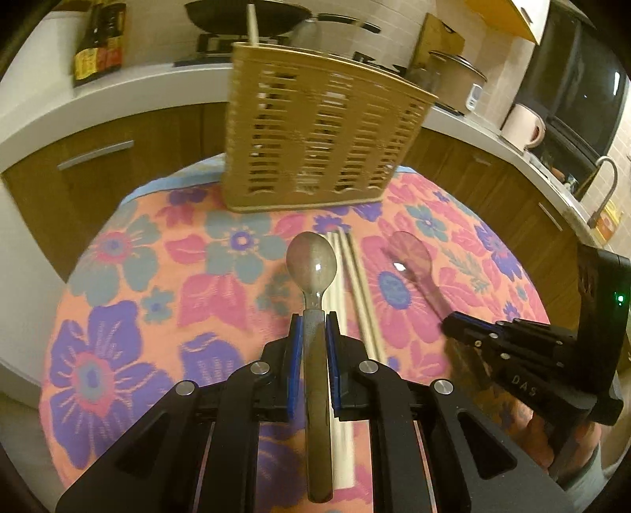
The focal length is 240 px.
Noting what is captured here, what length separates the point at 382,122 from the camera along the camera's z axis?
0.183 metres

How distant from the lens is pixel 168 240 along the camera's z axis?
173 mm

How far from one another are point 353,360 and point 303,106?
164 mm

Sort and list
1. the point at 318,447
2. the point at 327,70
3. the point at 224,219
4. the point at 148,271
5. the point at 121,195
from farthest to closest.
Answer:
the point at 121,195 > the point at 224,219 > the point at 148,271 > the point at 327,70 > the point at 318,447

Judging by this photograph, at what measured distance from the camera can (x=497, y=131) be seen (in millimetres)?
1038

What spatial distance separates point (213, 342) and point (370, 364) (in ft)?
0.342

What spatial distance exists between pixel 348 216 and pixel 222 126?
0.237 m

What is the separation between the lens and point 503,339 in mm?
132

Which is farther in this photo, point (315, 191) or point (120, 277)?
point (315, 191)

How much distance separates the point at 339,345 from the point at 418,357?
110mm

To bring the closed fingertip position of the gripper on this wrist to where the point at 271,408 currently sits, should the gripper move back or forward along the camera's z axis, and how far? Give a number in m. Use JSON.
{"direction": "back", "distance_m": 0.067}

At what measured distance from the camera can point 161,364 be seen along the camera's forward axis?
0.118 metres

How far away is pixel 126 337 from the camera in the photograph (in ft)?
0.388

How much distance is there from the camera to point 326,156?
19.6 centimetres

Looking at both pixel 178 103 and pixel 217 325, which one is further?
pixel 178 103

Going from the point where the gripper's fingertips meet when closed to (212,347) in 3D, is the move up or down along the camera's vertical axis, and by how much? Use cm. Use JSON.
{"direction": "down", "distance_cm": 1.9}

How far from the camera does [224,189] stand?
0.704 feet

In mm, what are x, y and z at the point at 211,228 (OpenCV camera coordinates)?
(-88, -28, 193)

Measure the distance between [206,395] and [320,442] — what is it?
1.97 inches

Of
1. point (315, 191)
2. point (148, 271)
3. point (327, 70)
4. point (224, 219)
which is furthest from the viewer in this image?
point (315, 191)

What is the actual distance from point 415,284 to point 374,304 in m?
0.054

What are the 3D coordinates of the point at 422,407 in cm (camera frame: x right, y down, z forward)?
(3.3, 4.5, 6.0)

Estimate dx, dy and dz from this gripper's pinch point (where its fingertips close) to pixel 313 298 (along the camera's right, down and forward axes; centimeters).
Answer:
(-0.1, -1.5, 0.1)

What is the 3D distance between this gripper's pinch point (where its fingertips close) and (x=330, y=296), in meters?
0.047

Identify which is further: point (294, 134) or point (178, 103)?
point (178, 103)

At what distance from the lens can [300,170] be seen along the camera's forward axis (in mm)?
200

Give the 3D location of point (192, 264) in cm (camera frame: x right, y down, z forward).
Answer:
(-9.3, 0.2, 16.7)
